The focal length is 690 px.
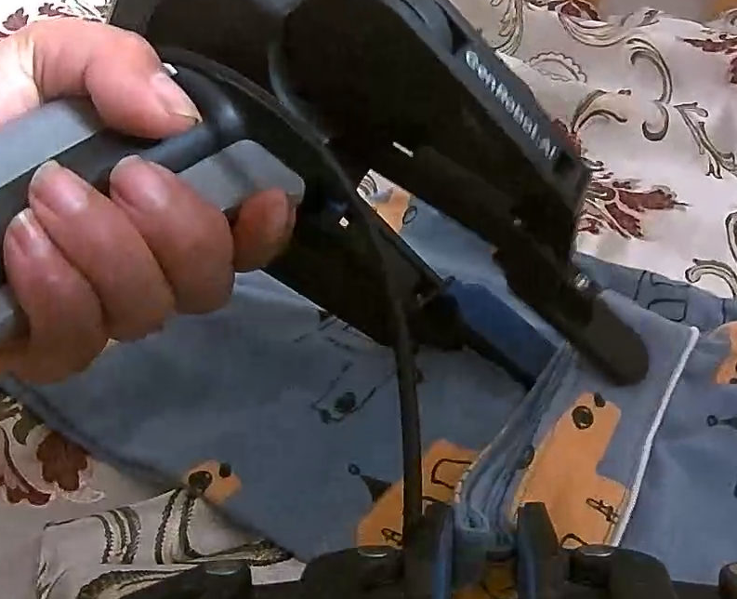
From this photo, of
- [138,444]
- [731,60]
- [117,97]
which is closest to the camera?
[117,97]

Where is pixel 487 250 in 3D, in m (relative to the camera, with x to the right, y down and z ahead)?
(0.050, -0.021, 0.290)

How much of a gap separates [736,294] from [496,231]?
179 millimetres

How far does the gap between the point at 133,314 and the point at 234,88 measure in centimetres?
6.2

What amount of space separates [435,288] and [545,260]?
4.9 centimetres

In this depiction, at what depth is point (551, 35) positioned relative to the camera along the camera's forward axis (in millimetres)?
518

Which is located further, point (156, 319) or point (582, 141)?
point (582, 141)

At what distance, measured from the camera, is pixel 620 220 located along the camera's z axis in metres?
0.351

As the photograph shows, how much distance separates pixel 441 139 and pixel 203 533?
119 mm

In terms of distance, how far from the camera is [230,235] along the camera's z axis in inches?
6.67

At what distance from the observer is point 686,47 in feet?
1.559

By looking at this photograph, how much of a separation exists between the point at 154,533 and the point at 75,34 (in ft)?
0.421

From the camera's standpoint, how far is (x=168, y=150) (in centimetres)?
16.4

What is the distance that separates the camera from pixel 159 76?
15.5cm

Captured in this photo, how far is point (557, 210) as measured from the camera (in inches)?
6.63

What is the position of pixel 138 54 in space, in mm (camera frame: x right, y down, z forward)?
(-56, -58, 153)

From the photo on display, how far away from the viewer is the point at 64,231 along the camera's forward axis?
0.140 meters

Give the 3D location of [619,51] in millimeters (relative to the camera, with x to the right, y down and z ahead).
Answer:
(189, -198, 494)

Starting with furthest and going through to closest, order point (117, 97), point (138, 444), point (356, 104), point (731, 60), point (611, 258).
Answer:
point (731, 60) → point (611, 258) → point (138, 444) → point (356, 104) → point (117, 97)

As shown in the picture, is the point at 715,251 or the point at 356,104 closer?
the point at 356,104

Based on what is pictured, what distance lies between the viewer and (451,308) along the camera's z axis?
0.221 meters

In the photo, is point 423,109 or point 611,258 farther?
point 611,258

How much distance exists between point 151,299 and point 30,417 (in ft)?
0.329
